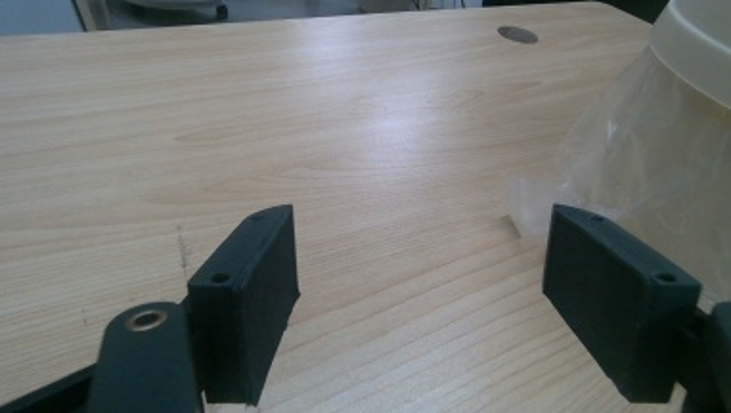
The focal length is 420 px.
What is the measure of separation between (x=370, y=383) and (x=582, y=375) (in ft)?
0.327

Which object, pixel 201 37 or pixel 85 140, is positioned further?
pixel 201 37

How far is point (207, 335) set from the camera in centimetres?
7.0

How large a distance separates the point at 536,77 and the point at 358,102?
7.62 inches

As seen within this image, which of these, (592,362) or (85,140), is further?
(85,140)

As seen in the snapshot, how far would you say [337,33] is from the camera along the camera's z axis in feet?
1.400

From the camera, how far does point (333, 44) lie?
1.333ft

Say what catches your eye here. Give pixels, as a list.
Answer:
- bag (663, 173)

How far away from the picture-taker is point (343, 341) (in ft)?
0.625

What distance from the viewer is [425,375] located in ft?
0.599

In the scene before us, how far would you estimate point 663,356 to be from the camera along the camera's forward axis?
0.069 metres

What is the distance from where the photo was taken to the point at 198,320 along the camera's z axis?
0.070 metres

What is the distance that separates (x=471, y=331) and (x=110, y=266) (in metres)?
0.180

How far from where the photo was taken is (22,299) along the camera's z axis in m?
0.190

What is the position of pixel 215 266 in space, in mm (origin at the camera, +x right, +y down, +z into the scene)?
(-27, 11, 74)

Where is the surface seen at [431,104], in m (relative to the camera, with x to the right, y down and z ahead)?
(0.055, -0.085, 0.346)

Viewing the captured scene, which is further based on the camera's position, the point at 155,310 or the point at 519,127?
the point at 519,127

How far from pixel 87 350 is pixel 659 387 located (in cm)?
20.1
